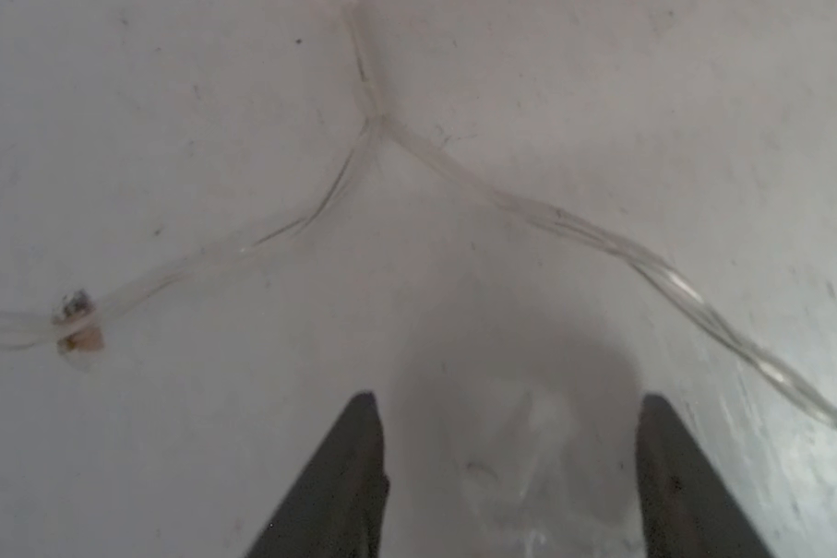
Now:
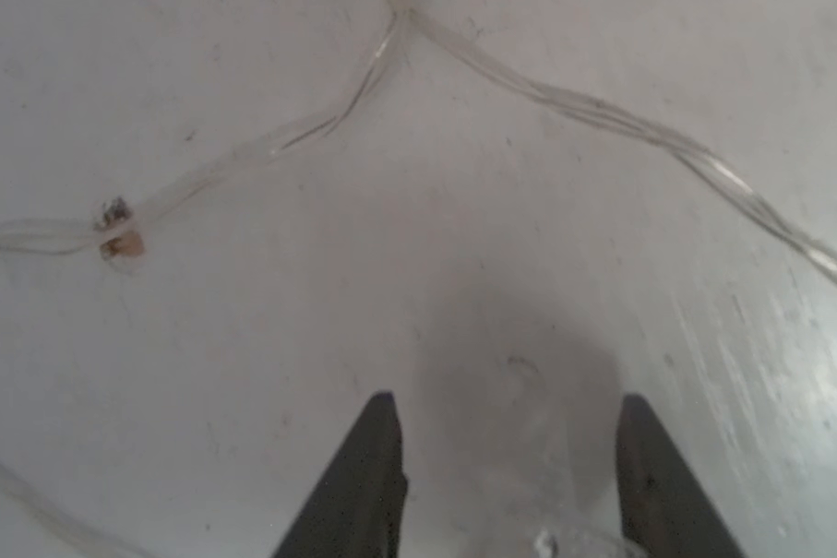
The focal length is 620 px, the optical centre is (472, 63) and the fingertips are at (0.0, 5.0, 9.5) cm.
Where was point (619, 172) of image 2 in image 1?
[578, 278]
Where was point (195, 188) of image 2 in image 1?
[160, 284]
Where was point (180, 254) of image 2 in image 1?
[140, 349]
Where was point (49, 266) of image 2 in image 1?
[3, 359]
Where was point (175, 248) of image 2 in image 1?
[136, 343]
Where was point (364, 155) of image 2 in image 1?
[331, 254]
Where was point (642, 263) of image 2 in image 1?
[599, 369]
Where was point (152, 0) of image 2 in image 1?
[130, 96]
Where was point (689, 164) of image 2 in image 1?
[645, 274]
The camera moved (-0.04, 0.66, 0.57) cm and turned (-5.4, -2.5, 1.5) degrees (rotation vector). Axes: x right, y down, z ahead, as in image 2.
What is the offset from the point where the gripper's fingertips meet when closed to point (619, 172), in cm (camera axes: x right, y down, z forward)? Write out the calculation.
In image 1: (578, 278)
Lens distortion: small, but non-square pixels can throw off triangulation
Depth by eye: about 9.3 cm
Right of the camera = (x - centre x) * depth / focal length = (619 - 472) * 9.3 / 620 = 2.2 cm
Down from the camera = (y - centre y) * depth / focal length = (172 - 63) * 9.3 / 620 = 1.6 cm
From the fingertips = (right, down, depth) - fingertips = (2.2, 1.6, 9.3) - (0.0, 5.0, 9.5) = (2.2, -3.4, -0.2) cm
Between the fingers? no
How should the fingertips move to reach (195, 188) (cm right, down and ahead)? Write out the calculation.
In image 1: (160, 284)
Lens distortion: small, but non-square pixels can throw off triangulation
Depth by eye: about 10.8 cm
Right of the camera = (x - centre x) * depth / focal length = (195 - 472) * 10.8 / 620 = -4.8 cm
Down from the camera = (y - centre y) * depth / focal length = (188 - 63) * 10.8 / 620 = 2.2 cm
From the fingertips = (right, down, depth) - fingertips = (-4.8, 2.2, 10.8) - (0.0, 5.0, 9.5) = (-4.8, -2.8, 1.3) cm
Between the fingers? no
